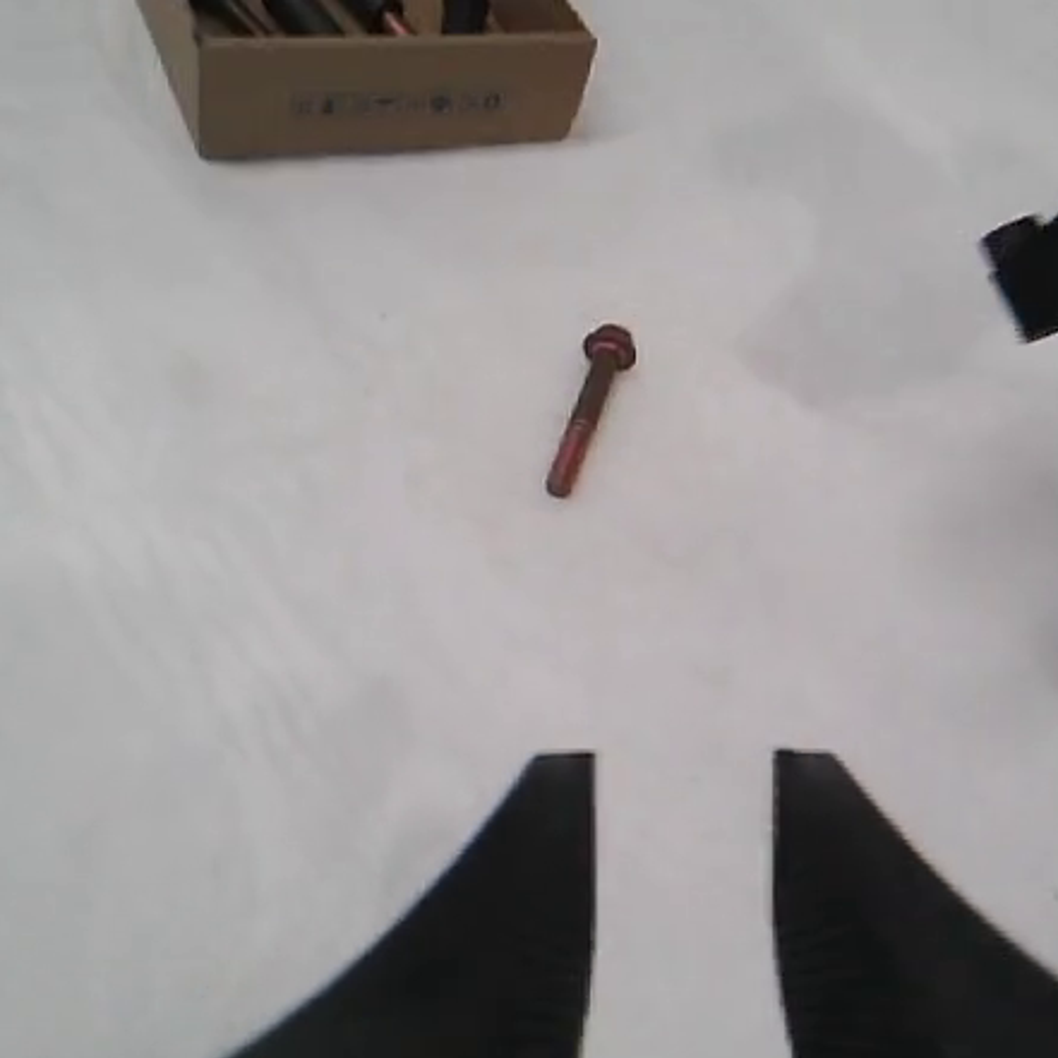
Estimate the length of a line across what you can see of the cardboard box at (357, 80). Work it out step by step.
Real size ≈ 15.3 cm
Edges: (169, 80), (586, 80)
Apparent size = 586 - 169 = 417 px
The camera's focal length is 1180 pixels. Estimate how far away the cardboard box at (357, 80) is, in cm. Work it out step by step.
Distance = focal length × real size / apparent size = 1180 × 15.3 / 417 = 43.3 cm
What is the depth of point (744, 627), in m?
0.402
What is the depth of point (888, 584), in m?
0.432
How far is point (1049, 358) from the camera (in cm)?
52.6
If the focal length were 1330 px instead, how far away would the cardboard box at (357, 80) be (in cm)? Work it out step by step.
Distance = focal length × real size / apparent size = 1330 × 15.3 / 417 = 48.8 cm
